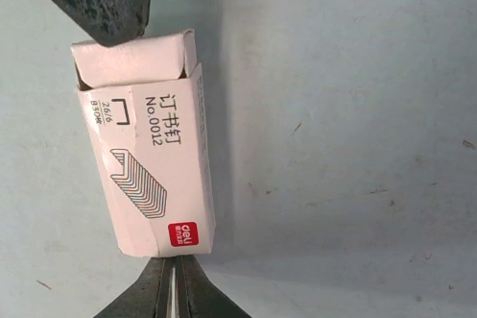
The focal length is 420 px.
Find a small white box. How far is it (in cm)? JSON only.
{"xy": [141, 94], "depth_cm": 10.0}
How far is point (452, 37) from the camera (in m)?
0.100
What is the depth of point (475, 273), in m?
0.136
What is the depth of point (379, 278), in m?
0.143
